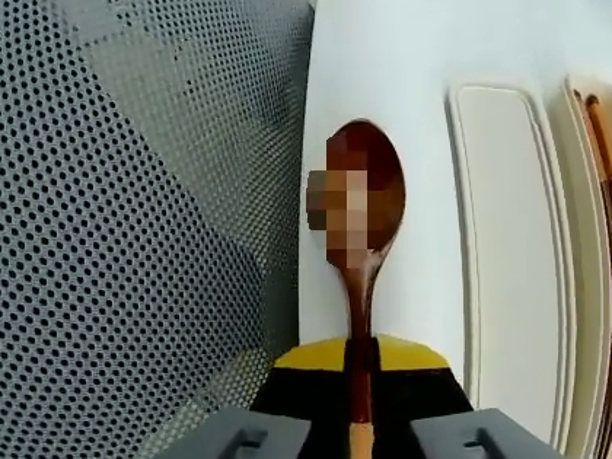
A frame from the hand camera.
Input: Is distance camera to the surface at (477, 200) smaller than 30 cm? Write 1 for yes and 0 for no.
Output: 1
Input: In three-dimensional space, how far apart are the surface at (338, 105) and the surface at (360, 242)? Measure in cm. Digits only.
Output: 8.2
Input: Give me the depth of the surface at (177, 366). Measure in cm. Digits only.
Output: 10.4
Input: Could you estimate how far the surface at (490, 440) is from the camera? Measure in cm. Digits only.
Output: 4.8
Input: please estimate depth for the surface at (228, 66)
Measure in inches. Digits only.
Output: 5.0
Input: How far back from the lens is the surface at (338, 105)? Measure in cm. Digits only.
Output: 15.8
